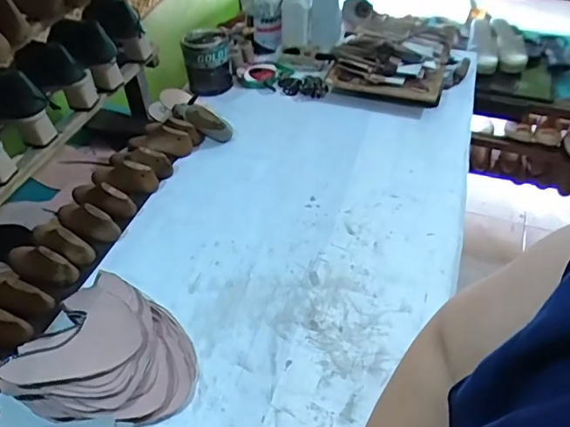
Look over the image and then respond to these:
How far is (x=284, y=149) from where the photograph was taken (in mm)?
1020

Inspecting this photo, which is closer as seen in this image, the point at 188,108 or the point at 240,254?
the point at 240,254

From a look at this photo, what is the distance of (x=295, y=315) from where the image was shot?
2.505 feet

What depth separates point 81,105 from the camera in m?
0.97

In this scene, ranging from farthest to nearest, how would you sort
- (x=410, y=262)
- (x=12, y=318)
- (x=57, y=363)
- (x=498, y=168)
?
(x=498, y=168) → (x=410, y=262) → (x=12, y=318) → (x=57, y=363)

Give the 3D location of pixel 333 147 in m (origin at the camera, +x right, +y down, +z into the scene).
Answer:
(0.099, -0.135, 1.013)

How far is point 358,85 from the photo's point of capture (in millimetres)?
1144

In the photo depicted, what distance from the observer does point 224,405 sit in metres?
0.67

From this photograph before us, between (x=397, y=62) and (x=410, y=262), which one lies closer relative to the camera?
(x=410, y=262)

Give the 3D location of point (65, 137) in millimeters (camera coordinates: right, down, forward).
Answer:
(-429, -149, 963)

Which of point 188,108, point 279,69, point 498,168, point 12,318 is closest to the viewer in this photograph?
point 12,318

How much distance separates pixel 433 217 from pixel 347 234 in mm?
166

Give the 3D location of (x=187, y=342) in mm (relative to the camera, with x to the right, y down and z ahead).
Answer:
(-143, 191, 726)

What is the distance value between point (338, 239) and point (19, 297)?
0.52 meters

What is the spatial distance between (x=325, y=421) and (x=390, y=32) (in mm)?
926

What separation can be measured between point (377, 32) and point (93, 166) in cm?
76.7

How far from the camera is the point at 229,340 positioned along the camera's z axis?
0.73 m

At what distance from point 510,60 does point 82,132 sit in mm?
1217

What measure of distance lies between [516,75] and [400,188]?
73.7 cm

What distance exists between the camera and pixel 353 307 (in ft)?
2.51

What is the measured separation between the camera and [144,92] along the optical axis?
130.1 centimetres

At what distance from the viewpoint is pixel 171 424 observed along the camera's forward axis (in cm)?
64.5

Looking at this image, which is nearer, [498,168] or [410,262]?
[410,262]
